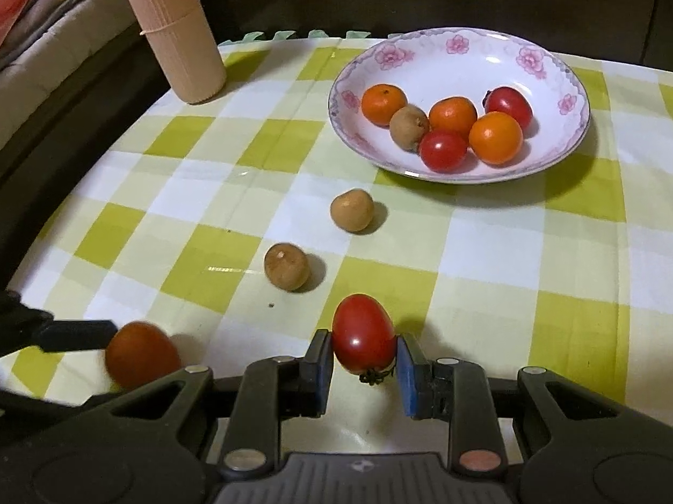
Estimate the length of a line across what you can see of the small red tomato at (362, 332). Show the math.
Actual span ≈ 2.9 cm
Endpoints: (357, 294), (367, 370)
Apparent span = √((367 - 357)² + (370 - 294)²) = 77 px
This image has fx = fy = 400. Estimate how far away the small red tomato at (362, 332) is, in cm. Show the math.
Depth = focal length · actual span / apparent span = 400 · 2.9 / 77 = 15.1 cm
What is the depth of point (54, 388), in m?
0.20
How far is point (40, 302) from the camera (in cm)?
24.5
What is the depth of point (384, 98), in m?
0.26
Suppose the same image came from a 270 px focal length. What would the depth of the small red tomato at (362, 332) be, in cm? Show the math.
Depth = focal length · actual span / apparent span = 270 · 2.9 / 77 = 10.2 cm
